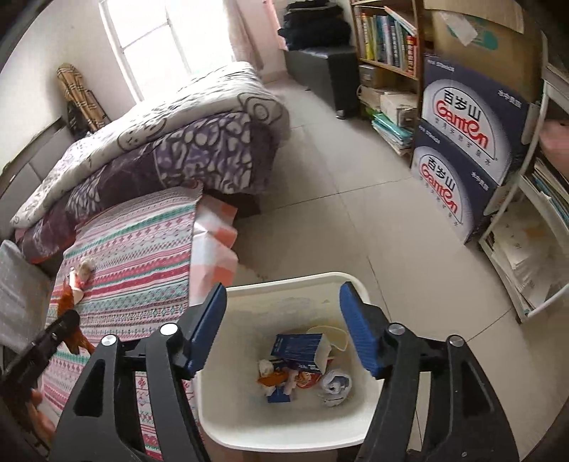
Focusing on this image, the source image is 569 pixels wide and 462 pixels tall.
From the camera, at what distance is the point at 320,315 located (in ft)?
1.20

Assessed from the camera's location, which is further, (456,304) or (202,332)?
(456,304)

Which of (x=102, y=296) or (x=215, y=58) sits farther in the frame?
(x=215, y=58)

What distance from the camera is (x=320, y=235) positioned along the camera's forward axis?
0.64 m

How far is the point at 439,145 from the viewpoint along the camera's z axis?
50.3 centimetres

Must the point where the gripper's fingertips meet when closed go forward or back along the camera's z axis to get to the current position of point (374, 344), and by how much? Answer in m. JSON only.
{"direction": "back", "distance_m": 0.059}

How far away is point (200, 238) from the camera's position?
36.8 cm

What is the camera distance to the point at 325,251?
23.87 inches

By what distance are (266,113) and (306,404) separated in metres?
0.74

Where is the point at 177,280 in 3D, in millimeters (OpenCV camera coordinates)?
(-171, 77, 317)

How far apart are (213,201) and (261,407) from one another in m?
0.51

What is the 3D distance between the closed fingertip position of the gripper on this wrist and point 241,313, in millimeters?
235

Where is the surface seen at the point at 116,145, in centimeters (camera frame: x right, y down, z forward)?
(-56.1, -28.9, 52.7)

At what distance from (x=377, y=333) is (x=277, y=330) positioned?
38.2 cm

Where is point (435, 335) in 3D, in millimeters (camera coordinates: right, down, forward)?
(363, 249, 394)

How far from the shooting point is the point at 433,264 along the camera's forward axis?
1.651 ft

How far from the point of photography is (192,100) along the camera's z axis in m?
0.54

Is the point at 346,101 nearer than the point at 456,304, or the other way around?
the point at 456,304

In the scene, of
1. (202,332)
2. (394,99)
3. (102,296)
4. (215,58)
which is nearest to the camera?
(202,332)

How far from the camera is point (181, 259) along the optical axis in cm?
34.4

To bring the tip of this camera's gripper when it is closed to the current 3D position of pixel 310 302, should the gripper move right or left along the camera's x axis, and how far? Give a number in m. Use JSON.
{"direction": "right", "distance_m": 0.039}

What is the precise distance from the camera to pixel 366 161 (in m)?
0.82

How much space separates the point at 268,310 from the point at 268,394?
0.23m

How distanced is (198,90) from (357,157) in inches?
26.25

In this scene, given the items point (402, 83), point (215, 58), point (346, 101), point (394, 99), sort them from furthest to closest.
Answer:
point (215, 58) > point (346, 101) > point (402, 83) > point (394, 99)

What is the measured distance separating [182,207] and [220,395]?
0.36 m

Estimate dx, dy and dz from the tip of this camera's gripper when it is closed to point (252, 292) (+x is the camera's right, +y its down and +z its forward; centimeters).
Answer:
(-4.5, 4.5, 16.2)
